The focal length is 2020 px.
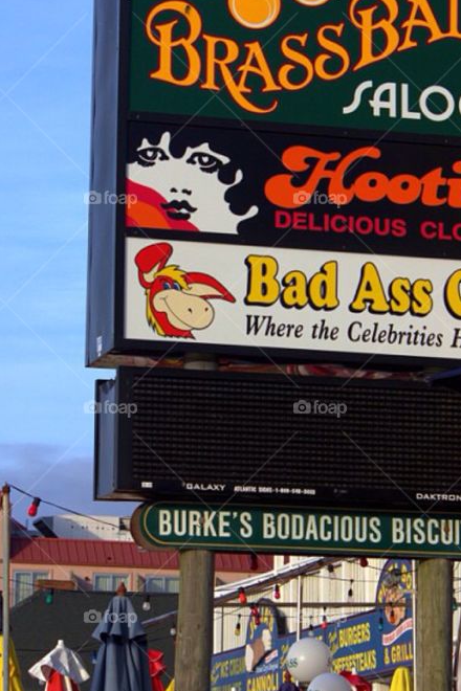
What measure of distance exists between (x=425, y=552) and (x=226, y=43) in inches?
169

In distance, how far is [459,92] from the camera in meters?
16.3

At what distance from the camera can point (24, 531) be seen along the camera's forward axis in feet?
258

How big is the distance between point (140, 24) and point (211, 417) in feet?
10.5

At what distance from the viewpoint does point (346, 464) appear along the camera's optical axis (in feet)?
50.1

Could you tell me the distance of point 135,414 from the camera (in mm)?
14872

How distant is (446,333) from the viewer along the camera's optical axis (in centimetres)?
1593

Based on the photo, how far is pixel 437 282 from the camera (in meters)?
16.0

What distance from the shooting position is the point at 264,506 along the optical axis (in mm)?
15178

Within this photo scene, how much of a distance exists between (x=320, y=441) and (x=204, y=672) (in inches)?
77.0

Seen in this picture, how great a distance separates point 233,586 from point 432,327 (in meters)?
17.1

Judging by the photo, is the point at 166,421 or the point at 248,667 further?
the point at 248,667

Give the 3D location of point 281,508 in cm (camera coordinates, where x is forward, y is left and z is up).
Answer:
(1521, -38, -123)

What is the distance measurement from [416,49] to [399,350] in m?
2.51

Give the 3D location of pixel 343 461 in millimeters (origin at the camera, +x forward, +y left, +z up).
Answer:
(15268, -853, -877)

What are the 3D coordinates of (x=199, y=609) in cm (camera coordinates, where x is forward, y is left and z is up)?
(1539, 24, -202)

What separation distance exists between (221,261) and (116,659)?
3649 mm

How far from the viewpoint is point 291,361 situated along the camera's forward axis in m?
15.6

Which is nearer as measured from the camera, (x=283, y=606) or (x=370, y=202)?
(x=370, y=202)

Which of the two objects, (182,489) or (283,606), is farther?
(283,606)

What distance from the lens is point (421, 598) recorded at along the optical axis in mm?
15795
